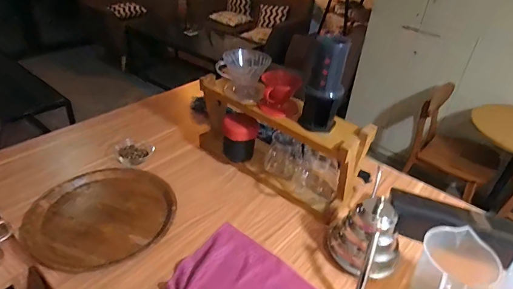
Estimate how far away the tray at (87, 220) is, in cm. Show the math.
Edge pixels: (22, 244), (174, 193)
Physical span ≈ 36.0 cm
Span in the image = √((174 - 22)² + (244 - 193)²) = 160 px
Focal length ≈ 350 px
Distance from the camera = focal length · physical span / span in the image = 350 · 36.0 / 160 = 78.8 cm
